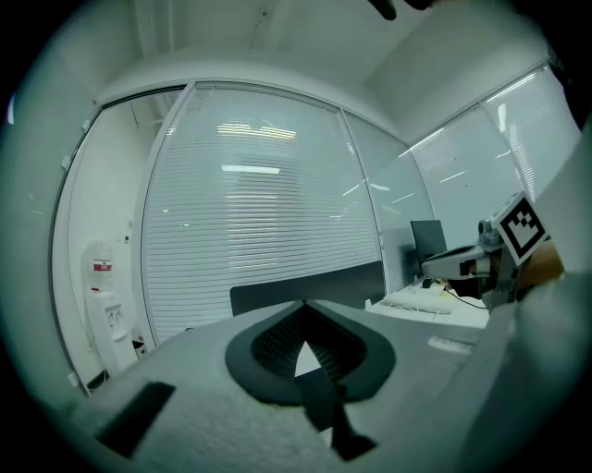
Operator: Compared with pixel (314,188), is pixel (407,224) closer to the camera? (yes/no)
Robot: No
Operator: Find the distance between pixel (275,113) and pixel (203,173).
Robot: 61.3 centimetres
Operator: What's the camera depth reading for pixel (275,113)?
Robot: 73.1 centimetres
